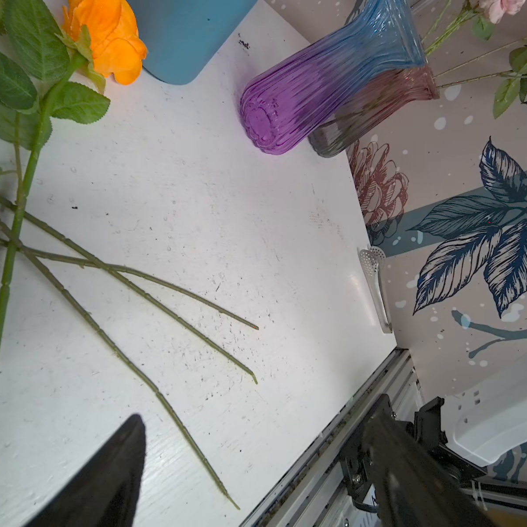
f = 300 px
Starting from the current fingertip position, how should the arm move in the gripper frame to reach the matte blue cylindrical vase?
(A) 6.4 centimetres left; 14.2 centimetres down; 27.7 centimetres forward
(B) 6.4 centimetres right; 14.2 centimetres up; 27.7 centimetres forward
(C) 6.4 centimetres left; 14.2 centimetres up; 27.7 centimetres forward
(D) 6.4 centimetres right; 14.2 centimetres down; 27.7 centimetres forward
C
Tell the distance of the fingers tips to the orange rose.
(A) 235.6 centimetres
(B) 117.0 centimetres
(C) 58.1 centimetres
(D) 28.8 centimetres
D
